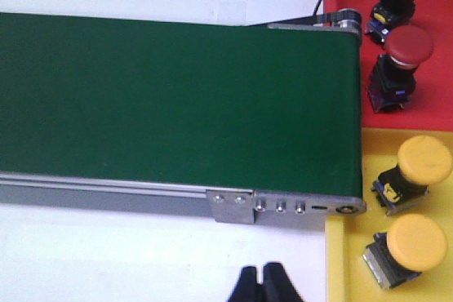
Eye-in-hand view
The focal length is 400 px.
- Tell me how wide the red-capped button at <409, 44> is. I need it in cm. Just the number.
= 3.7
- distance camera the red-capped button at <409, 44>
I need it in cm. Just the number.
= 32.4
